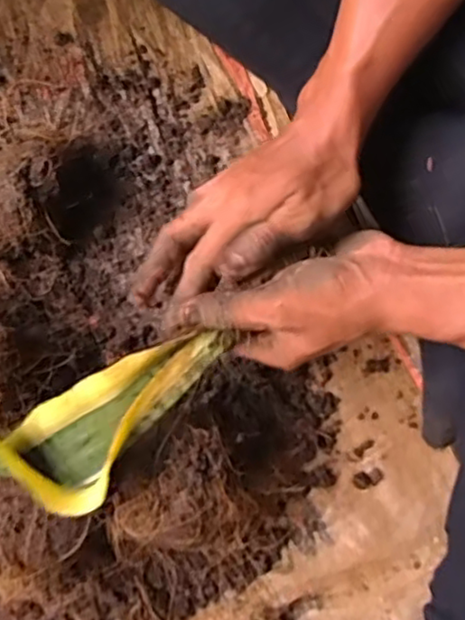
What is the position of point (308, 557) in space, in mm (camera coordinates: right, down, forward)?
(52, 153, 498)

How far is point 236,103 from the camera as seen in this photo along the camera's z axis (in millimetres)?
498

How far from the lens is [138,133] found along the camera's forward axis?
499 millimetres

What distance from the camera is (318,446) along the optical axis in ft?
1.645

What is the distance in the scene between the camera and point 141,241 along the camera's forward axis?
1.640ft

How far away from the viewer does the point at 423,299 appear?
358mm

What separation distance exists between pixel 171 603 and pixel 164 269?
22.3 centimetres

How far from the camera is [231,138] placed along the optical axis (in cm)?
49.8

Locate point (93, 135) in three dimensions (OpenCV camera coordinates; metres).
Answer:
(-0.109, -0.138, 0.497)

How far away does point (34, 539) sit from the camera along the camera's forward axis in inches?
17.18

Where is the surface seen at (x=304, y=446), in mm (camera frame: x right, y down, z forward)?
(52, 86, 498)

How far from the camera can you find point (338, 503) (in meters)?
0.505

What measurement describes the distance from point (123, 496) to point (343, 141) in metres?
0.251

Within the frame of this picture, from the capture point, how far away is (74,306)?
0.490 m

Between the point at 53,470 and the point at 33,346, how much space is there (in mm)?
78
